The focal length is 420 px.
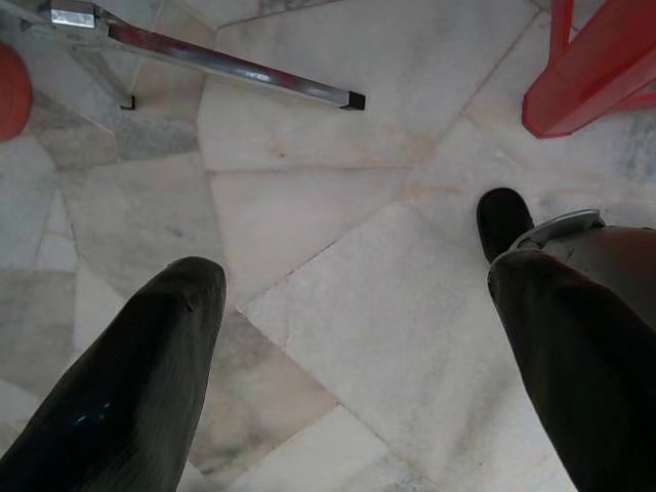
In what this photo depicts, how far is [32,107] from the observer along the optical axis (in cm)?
78.8

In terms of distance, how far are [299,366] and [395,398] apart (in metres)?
0.165

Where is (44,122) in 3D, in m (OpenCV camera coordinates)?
(-0.551, -0.231, 0.785)

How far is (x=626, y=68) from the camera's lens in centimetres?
35.3

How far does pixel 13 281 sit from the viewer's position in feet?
2.795

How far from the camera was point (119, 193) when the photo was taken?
2.484ft

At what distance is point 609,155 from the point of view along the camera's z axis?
57.1cm

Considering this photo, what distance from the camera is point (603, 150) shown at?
0.572 meters

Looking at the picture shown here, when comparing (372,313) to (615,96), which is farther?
(372,313)

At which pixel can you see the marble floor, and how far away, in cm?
[338, 206], 66.2 cm

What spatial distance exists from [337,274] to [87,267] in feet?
1.621

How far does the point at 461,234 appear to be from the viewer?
24.55 inches

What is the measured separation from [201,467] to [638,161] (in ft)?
2.862

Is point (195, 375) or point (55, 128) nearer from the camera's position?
point (195, 375)

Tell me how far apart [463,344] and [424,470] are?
22.2 cm

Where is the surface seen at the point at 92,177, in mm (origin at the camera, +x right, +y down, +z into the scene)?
(-449, -124, 769)

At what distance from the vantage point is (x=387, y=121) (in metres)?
0.630
